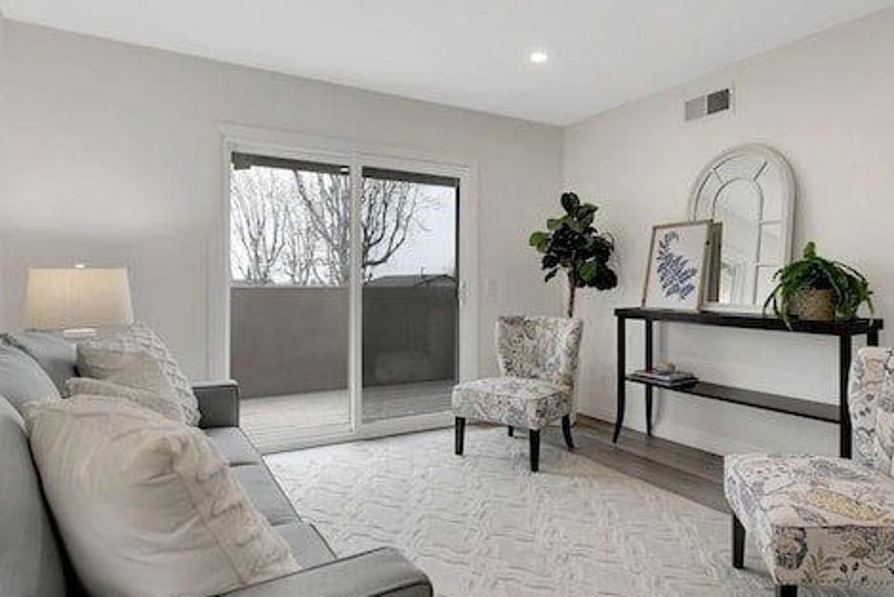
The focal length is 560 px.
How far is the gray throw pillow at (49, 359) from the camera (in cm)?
196.3
